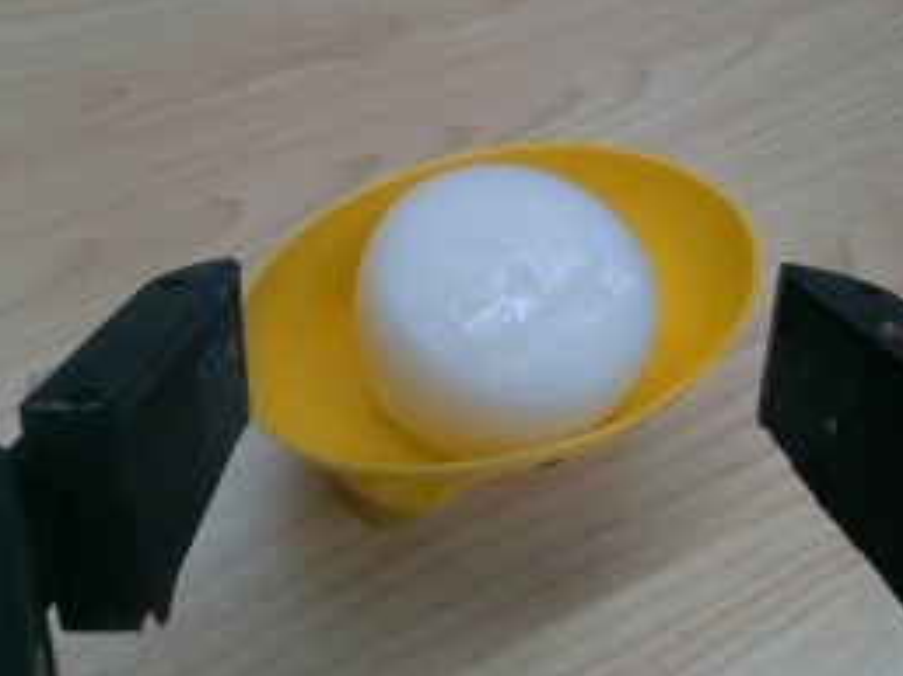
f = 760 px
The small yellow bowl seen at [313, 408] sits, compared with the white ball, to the left in the photo.
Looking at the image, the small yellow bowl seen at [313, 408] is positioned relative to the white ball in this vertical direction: down.
